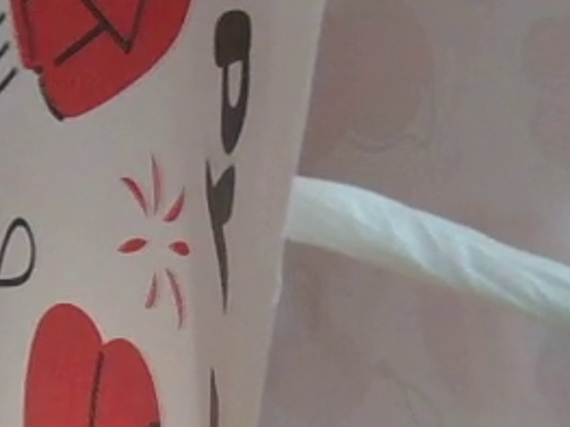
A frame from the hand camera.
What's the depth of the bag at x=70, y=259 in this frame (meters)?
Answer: 0.098
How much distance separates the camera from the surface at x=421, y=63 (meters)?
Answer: 0.196
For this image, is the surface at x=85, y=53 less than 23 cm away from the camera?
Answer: Yes.
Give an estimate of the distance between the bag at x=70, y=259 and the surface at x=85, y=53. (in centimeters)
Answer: 2.4
